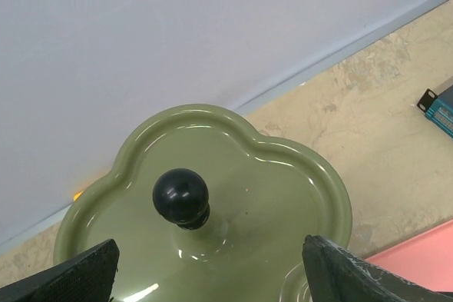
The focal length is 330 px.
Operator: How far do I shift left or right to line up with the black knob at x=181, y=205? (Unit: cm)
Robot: The left-right offset of the black knob at x=181, y=205 with respect to the end effector is 1.9 cm left.
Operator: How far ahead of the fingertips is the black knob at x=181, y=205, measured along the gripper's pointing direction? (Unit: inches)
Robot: Only counting the approach direction, the black knob at x=181, y=205 is forward of the fingertip plane by 1.0 in.
